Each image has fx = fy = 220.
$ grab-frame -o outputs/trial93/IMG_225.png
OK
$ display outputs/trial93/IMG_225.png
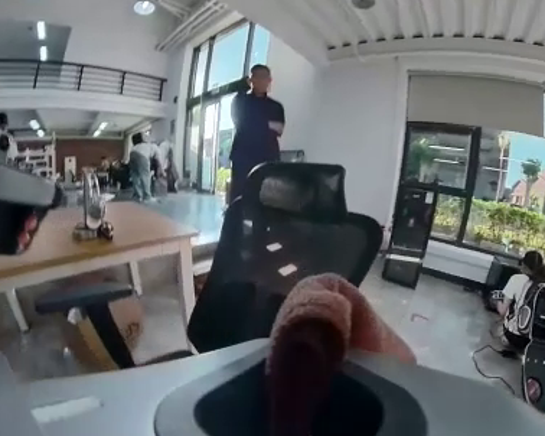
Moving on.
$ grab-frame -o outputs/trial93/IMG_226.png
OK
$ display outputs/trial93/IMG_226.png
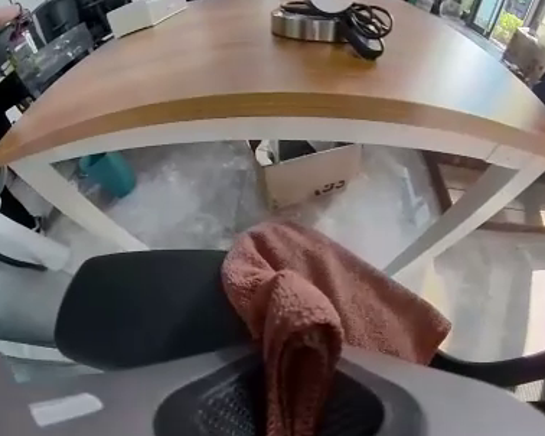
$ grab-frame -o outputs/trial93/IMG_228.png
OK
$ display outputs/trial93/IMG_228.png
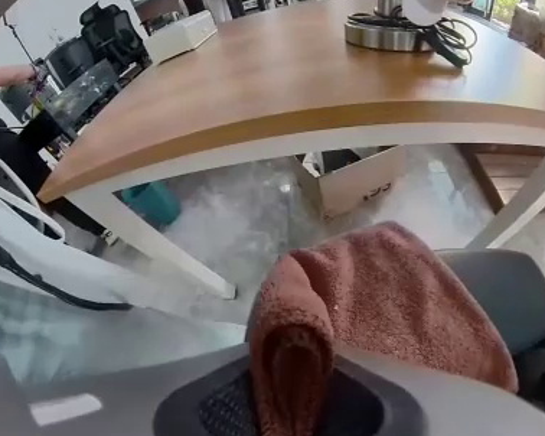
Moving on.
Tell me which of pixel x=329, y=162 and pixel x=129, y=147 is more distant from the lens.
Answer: Farther: pixel x=329, y=162
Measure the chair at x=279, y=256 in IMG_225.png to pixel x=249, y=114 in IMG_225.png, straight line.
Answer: Estimated: 159 cm.
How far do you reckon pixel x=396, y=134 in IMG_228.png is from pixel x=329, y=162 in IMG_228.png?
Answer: It comes to 77 cm.
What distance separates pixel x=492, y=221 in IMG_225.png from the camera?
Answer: It's roughly 193 cm from the lens.
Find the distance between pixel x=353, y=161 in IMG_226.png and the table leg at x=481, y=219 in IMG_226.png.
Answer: The distance is about 60 cm.
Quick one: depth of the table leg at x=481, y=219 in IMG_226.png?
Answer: Somewhere near 31 cm.
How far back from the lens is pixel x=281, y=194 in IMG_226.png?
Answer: It's roughly 89 cm from the lens.
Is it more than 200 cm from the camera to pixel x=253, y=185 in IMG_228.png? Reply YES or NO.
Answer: NO
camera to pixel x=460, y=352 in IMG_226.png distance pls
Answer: About 61 cm from the camera.
